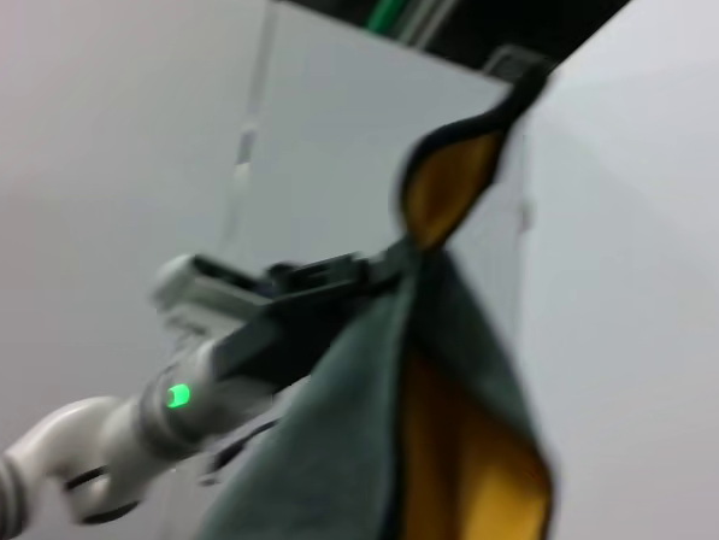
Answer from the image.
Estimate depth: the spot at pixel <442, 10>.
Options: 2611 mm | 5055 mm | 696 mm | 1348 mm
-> 2611 mm
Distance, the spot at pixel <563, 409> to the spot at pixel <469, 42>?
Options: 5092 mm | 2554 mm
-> 2554 mm
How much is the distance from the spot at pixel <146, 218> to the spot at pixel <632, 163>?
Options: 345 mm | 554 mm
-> 554 mm
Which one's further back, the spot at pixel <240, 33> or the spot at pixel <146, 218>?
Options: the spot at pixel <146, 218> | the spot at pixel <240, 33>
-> the spot at pixel <240, 33>
